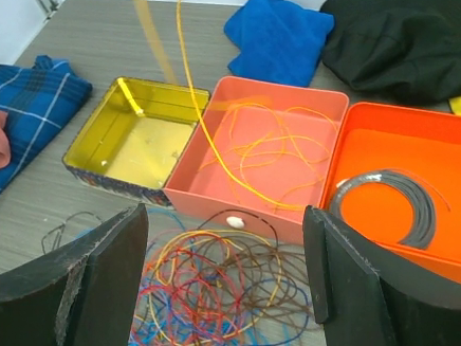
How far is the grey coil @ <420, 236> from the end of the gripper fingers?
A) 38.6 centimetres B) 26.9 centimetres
A
